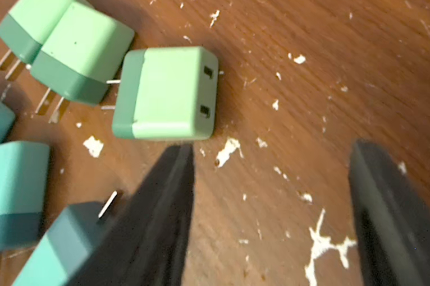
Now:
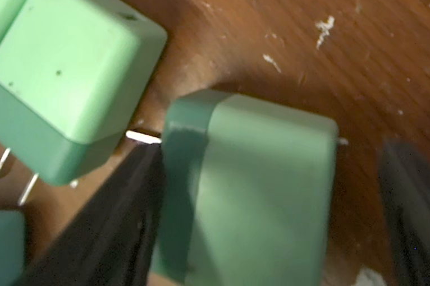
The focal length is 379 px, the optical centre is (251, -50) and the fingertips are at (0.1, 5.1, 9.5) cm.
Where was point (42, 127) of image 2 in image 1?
[65, 70]
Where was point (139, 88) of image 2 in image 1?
[119, 56]
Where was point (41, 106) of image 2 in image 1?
[66, 60]
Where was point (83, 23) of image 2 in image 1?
[89, 18]
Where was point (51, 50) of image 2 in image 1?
[73, 33]
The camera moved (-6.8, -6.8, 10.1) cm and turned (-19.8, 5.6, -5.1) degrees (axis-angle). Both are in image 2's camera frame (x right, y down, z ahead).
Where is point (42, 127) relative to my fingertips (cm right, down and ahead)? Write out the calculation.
In image 1: (65, 70)
Lens distortion: small
Without the rotation = (65, 70) rotated by (19.8, -5.6, 5.1) degrees = (21, -81)
Parallax in y = -81 - 127 = -208 px
Pixels from centre = -81 - (-50) = -31 px
Depth = (focal length * move down - pixels from centre * move ahead) / parallax = (379 * (-6.8) - (-31) * 10.1) / (-208) = (-2577.2 - (-313.1)) / (-208) = -2264.1 / (-208) = 10.9 cm
Right of the camera: about -6.1 cm
Down from the camera: about 4.8 cm
Offset = (right, down, depth) - fingertips = (-6.1, 4.8, 10.9) - (0.1, 5.1, 9.5) = (-6.2, -0.3, 1.4) cm
Is that point where the fingertips would close? no
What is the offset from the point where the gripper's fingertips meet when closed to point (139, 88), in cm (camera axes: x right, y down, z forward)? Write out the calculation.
In image 1: (119, 56)
Lens distortion: small
Without the rotation = (119, 56) rotated by (19.8, -5.6, 5.1) degrees = (77, -90)
Parallax in y = -90 - 88 = -178 px
Pixels from centre = -90 - (-50) = -40 px
Depth = (focal length * move down - pixels from centre * move ahead) / parallax = (379 * (-6.8) - (-40) * 10.1) / (-178) = (-2577.2 - (-404)) / (-178) = -2173.2 / (-178) = 12.2 cm
Right of the camera: about -3.6 cm
Down from the camera: about 4.1 cm
Offset = (right, down, depth) - fingertips = (-3.6, 4.1, 12.2) - (0.1, 5.1, 9.5) = (-3.7, -1.0, 2.7) cm
Is that point where the fingertips would close? no
